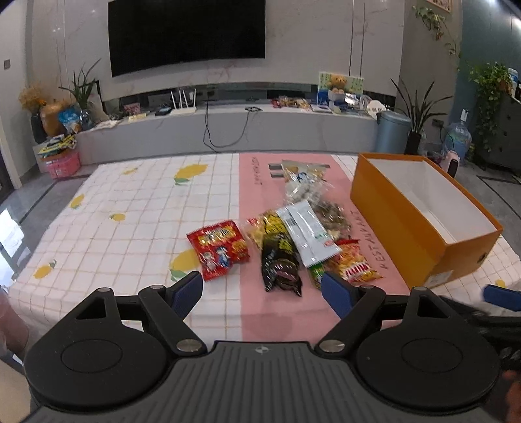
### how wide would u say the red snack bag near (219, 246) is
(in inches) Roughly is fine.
3 inches.

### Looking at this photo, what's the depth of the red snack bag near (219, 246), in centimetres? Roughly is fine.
38 centimetres.

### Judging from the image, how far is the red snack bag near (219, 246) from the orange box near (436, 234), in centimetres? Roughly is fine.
33 centimetres.

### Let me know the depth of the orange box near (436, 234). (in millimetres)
272 millimetres.

